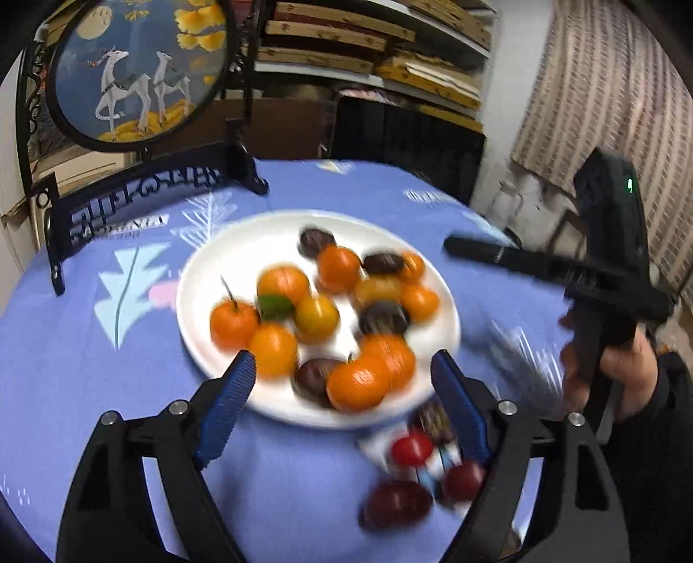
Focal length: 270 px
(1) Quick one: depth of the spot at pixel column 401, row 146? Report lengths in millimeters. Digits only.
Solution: 1172
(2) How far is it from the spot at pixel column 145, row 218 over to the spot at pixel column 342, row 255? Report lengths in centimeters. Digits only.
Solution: 33.4
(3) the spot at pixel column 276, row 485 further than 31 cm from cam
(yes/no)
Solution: No
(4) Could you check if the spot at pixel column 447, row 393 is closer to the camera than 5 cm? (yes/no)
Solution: No
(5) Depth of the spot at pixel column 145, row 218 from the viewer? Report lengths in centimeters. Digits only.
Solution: 33.0
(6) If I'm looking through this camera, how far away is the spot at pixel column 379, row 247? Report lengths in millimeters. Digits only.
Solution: 323
